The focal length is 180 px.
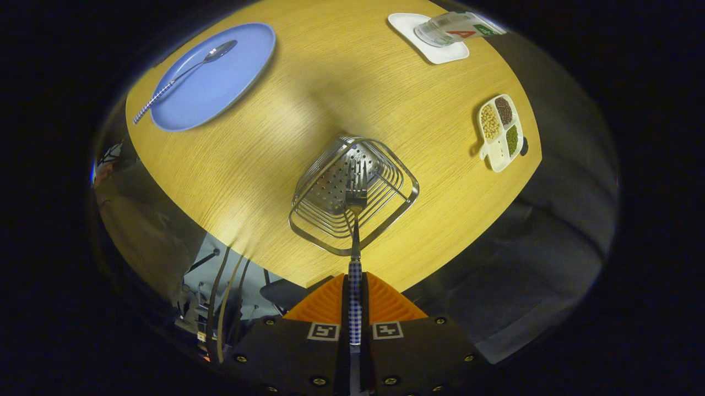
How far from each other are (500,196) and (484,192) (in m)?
0.08

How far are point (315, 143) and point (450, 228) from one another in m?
0.31

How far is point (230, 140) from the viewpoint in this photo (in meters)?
0.17

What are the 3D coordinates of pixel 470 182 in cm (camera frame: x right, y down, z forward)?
(21.4, -4.9, 29.3)

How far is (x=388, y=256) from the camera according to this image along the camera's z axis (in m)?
0.33

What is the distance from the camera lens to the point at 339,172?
21.9 cm

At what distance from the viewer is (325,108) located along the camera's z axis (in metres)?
0.18

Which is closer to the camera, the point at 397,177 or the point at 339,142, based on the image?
the point at 339,142

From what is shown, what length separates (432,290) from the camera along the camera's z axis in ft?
2.28

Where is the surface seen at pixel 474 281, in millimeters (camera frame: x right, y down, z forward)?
(476, 358, 556)

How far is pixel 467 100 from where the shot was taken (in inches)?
8.30

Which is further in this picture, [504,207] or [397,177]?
[504,207]

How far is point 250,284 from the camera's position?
3.849 ft

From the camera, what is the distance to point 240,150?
0.18 metres

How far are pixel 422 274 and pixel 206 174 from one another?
1.622 feet

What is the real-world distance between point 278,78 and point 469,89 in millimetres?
296

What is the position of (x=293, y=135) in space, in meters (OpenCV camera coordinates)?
(-0.076, -0.095, 0.189)

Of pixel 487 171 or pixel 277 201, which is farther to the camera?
pixel 487 171

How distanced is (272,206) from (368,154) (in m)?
0.15

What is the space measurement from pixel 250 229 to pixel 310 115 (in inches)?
7.83

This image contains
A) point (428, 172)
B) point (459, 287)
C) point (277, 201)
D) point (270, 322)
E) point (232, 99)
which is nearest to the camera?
point (270, 322)

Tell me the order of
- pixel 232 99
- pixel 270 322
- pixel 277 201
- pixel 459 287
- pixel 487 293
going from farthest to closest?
pixel 459 287
pixel 487 293
pixel 277 201
pixel 232 99
pixel 270 322

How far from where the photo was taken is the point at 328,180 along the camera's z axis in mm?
223
